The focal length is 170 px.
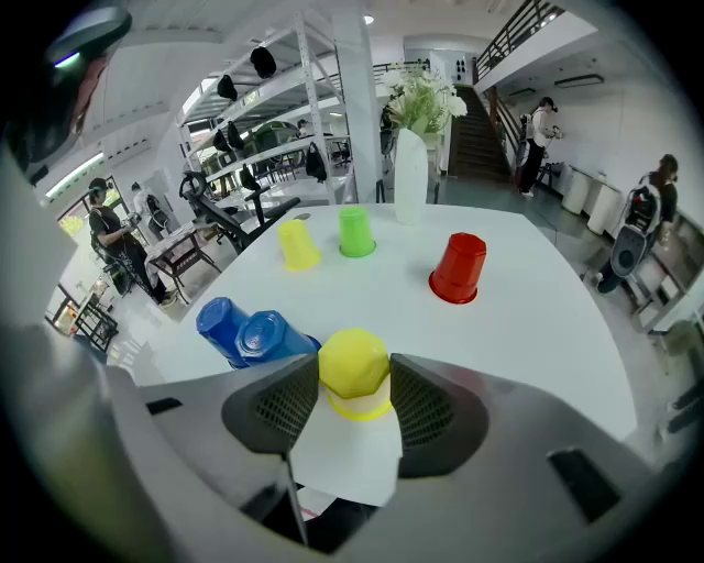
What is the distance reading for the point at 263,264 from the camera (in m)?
0.328

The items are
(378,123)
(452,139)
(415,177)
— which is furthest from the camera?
(452,139)

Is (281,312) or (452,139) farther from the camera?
(452,139)

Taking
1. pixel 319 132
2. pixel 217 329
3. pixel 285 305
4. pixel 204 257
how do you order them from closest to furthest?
pixel 217 329 → pixel 285 305 → pixel 319 132 → pixel 204 257

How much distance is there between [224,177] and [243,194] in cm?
74.7

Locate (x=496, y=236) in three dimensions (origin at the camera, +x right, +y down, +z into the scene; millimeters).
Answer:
(320, -89, 305)

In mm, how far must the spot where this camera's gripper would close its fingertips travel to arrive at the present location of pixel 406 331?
106

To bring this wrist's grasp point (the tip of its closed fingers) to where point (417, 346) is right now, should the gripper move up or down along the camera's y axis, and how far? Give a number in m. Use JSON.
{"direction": "down", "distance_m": 0.027}

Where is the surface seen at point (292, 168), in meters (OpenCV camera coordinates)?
(-1.735, -2.928, 3.911)

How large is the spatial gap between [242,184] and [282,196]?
41.4 centimetres

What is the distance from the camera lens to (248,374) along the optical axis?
7.0 centimetres

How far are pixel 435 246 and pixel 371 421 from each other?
29.5 cm

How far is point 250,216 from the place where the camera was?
7.952ft

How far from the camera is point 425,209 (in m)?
0.430

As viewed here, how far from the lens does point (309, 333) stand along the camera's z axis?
201 mm

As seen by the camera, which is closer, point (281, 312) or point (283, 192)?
point (281, 312)

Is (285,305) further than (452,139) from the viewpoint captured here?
No

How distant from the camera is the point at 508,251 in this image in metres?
0.266

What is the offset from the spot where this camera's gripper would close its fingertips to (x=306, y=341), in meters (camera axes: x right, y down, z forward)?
(-0.041, 0.010, 0.044)

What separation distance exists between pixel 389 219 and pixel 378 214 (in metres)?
0.040

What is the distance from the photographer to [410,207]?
34.4 centimetres

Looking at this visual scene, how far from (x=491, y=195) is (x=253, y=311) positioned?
2.952 meters

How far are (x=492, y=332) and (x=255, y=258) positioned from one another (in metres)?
0.454

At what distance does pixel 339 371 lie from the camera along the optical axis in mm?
106

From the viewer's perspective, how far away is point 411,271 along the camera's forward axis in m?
0.260

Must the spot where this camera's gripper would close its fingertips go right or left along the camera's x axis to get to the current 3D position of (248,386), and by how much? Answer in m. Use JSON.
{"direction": "left", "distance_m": 0.042}

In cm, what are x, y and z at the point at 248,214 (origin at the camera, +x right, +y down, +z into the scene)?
(-180.3, -102.4, 240.9)
